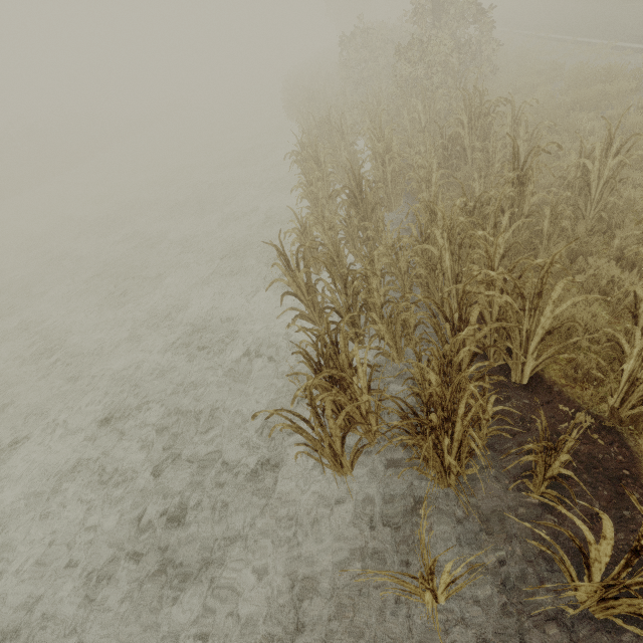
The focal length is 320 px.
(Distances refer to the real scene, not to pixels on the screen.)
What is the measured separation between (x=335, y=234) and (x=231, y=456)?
437cm

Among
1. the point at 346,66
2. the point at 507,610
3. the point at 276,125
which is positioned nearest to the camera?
the point at 507,610

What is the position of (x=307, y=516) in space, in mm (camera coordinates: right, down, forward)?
(-154, 2218, 3648)

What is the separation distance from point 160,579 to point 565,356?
5.10 metres

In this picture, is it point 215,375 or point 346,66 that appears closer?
point 215,375

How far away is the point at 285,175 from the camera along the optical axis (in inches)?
527

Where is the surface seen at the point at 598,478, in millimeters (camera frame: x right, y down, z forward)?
(2647, 1503, 3074)

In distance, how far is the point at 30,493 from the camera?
501cm

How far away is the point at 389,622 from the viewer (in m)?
2.83

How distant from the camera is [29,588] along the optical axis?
396cm

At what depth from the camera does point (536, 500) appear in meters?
3.10

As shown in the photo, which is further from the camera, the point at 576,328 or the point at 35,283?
the point at 35,283

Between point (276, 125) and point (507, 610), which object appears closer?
point (507, 610)

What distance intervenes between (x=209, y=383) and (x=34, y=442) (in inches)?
134

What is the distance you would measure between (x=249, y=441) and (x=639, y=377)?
14.4 ft

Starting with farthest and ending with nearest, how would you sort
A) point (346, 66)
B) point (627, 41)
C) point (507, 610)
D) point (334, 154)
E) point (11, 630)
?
point (346, 66)
point (627, 41)
point (334, 154)
point (11, 630)
point (507, 610)

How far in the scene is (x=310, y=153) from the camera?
29.9 ft

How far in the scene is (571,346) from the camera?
3.91 meters

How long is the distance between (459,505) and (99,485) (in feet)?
16.2

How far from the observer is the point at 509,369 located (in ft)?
13.6

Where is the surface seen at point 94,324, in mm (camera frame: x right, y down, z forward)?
(-5940, 66, 8430)
